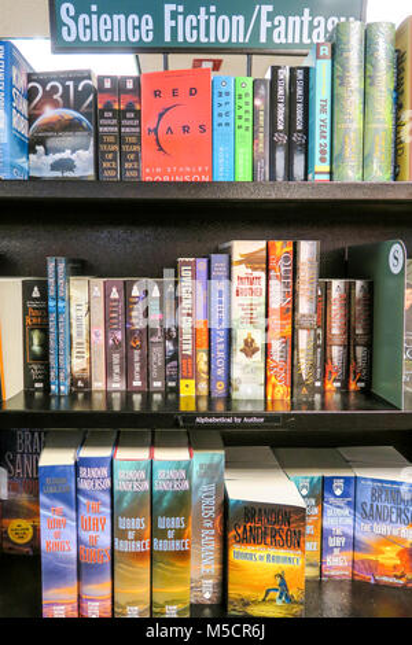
1. Determine whether the spot at pixel x=297, y=136 is positioned at a distance of less than 300 millimeters from the camera.
A) No
B) Yes
A) No
2. What depth does the camera see the book cover at x=132, y=524 at?
A) 1238 millimeters
B) 807 millimeters
B) 807 millimeters
3. Checking: how far is the book spine at x=94, y=537 from my camera right now?
A) 808 millimeters
B) 1714 millimeters
A) 808 millimeters
4. What depth does the camera see the spot at pixel x=282, y=291 at?
A) 1181 millimeters
B) 833 millimeters
C) 587 millimeters
D) 414 millimeters
B) 833 millimeters
5. Range to the blue book cover at x=59, y=524?
A) 1779 millimeters
B) 541 millimeters
C) 804 millimeters
D) 1196 millimeters
C) 804 millimeters
6. is the spot at pixel x=154, y=33 closer than 1000 millimeters to the camera
A) Yes
B) No
A) Yes
7. What distance separates the spot at pixel x=128, y=501 from the camera?
A) 3833 millimeters
B) 806 millimeters
C) 1355 millimeters
D) 2279 millimeters
B) 806 millimeters
